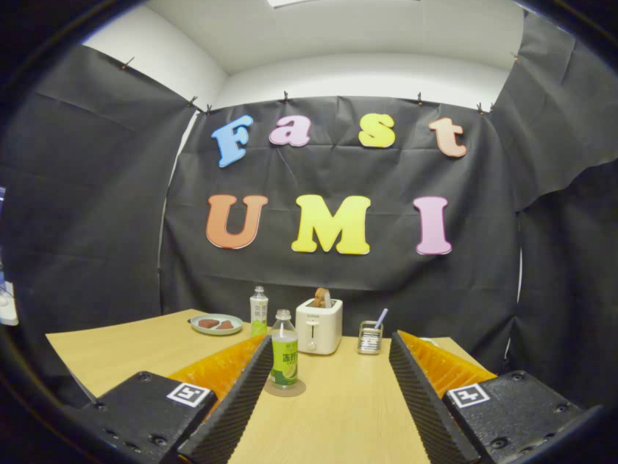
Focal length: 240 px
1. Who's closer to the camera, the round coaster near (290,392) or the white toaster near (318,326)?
the round coaster
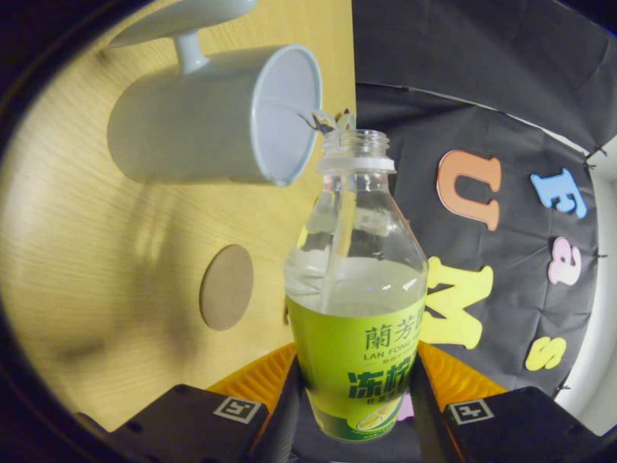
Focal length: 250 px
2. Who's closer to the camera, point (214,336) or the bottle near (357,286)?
the bottle near (357,286)
